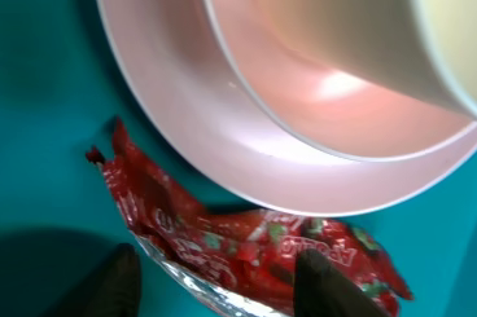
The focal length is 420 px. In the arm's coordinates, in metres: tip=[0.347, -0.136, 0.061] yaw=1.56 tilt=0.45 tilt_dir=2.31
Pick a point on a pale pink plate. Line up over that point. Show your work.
Pale pink plate: at (297, 180)
Spot straight below the gripper: (174, 207)
Offset right in the picture ≈ 0.050 m
Offset up in the picture ≈ 0.001 m
Picture right, in the arm's axes = (cos(yaw), sin(yaw)) = (cos(1.56), sin(1.56)) = (0.011, 1.000)
Picture up, in the arm's axes = (-sin(yaw), cos(yaw)) = (-1.000, 0.011)
Move = offset right × picture right + offset up × picture up = 0.050 × (0.011, 1.000) + 0.001 × (-1.000, 0.011) = (0.000, 0.050) m
Goal = tip + move = (0.347, -0.136) + (0.000, 0.050) = (0.347, -0.086) m
Length of the move = √(0.000² + 0.050²) = 0.050 m
Lined up before the move (within 0.02 m)? 0.050 ≥ 0.02, so no
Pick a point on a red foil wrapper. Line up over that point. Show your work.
Red foil wrapper: at (224, 252)
Spot straight below the gripper: (174, 207)
Offset right in the picture ≈ 0.016 m
Offset up in the picture ≈ -0.017 m
Picture right, in the arm's axes = (cos(yaw), sin(yaw)) = (cos(1.56), sin(1.56)) = (0.011, 1.000)
Picture up, in the arm's axes = (-sin(yaw), cos(yaw)) = (-1.000, 0.011)
Move = offset right × picture right + offset up × picture up = 0.016 × (0.011, 1.000) + (-0.017) × (-1.000, 0.011) = (0.017, 0.016) m
Goal = tip + move = (0.347, -0.136) + (0.017, 0.016) = (0.364, -0.120) m
Length of the move = √(0.017² + 0.016²) = 0.023 m
Lined up before the move (within 0.02 m)? 0.023 ≥ 0.02, so no
